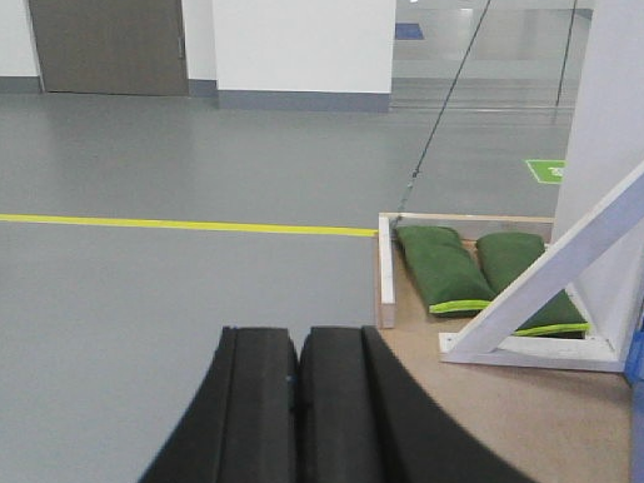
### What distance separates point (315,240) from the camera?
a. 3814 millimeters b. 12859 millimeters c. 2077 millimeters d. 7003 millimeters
c. 2077 millimeters

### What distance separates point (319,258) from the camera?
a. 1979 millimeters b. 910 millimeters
a. 1979 millimeters

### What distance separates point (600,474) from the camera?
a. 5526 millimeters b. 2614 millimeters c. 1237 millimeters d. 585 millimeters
c. 1237 millimeters

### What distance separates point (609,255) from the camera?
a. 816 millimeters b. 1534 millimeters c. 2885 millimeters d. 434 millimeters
b. 1534 millimeters

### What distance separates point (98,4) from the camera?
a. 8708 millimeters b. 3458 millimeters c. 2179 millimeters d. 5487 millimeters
b. 3458 millimeters

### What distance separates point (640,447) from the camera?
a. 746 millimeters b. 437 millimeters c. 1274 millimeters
c. 1274 millimeters

